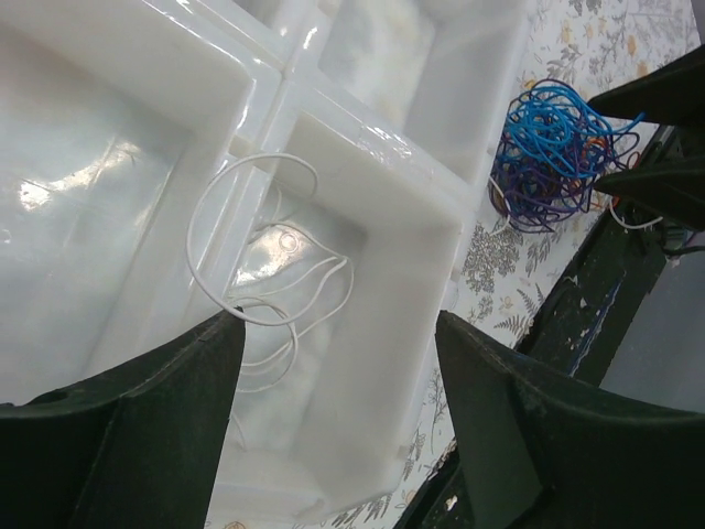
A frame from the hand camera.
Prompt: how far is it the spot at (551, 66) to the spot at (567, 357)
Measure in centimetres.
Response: Estimated: 27.8 centimetres.

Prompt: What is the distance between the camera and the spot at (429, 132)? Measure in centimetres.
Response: About 27.1 centimetres.

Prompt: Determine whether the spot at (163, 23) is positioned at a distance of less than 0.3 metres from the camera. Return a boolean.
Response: True

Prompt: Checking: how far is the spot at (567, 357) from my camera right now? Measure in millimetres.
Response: It's 425 millimetres away.

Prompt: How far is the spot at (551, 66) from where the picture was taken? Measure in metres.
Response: 0.395 metres from the camera.

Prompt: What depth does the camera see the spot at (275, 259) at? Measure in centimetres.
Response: 24.5 centimetres.

